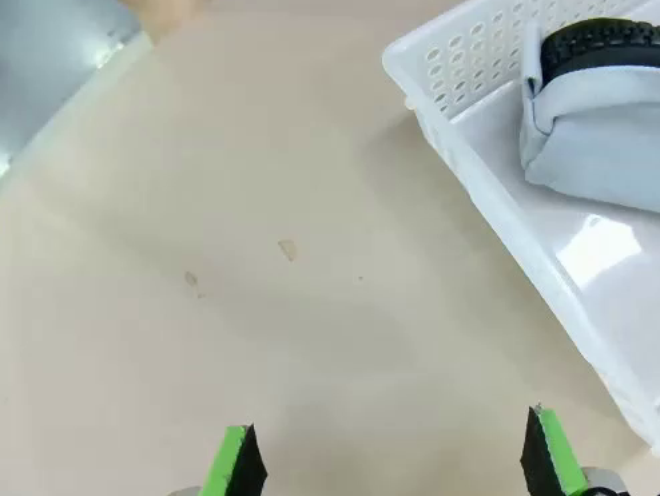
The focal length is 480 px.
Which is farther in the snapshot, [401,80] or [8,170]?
[8,170]

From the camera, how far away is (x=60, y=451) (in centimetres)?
27.3

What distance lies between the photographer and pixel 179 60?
0.312 meters

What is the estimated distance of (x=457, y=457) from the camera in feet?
0.721

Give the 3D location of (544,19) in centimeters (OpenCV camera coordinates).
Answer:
(10.9, -12.1, 21.5)

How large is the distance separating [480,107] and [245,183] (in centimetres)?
14.0

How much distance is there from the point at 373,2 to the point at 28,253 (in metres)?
0.297

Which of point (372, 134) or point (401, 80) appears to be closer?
point (401, 80)

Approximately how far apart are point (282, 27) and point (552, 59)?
0.185 m

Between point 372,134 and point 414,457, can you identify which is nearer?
point 414,457

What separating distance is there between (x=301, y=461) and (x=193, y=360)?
0.083m

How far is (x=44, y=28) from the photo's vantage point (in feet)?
4.237

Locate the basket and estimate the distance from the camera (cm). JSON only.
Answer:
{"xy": [486, 64], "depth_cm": 22.5}

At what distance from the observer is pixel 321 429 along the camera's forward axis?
0.239m

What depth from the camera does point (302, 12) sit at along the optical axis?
0.973 feet

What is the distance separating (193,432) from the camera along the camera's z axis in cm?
25.4

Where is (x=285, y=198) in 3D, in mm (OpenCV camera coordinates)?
(-25, -28, 270)

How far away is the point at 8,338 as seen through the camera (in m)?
0.302
